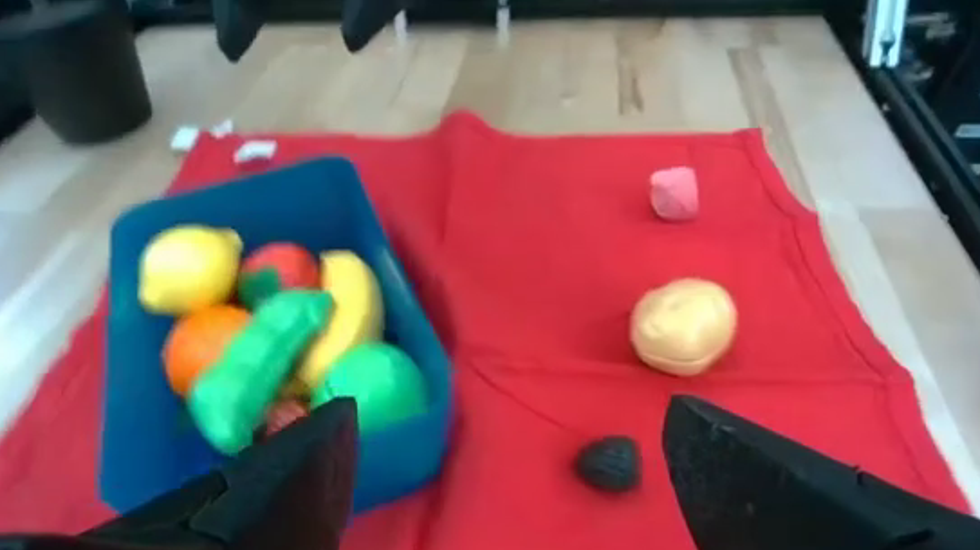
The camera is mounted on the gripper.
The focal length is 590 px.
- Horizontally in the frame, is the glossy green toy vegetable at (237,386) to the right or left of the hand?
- Left
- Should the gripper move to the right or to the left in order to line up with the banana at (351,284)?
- Left
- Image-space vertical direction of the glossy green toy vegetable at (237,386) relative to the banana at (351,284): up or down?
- Down
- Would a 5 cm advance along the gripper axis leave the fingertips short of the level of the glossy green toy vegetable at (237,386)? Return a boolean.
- True
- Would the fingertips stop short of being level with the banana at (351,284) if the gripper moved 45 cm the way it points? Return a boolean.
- False
